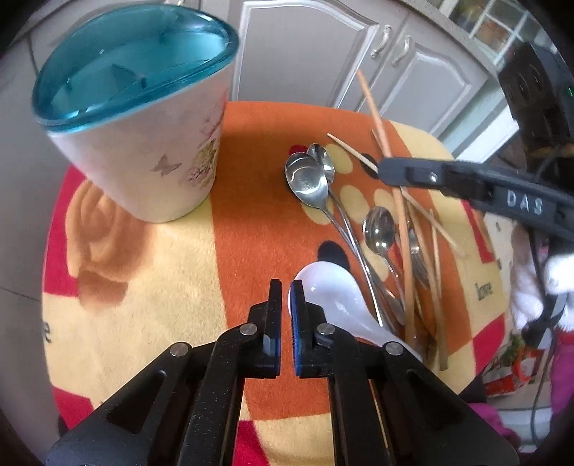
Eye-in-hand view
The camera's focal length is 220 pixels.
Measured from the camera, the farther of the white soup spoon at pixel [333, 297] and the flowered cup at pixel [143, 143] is the white soup spoon.
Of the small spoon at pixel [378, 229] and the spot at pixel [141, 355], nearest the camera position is the spot at pixel [141, 355].
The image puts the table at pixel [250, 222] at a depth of 17.2 cm.
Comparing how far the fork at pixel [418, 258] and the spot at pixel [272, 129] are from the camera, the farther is the spot at pixel [272, 129].
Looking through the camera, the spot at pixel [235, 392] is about 5.3 cm away.
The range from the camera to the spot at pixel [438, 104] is 52.5 cm.
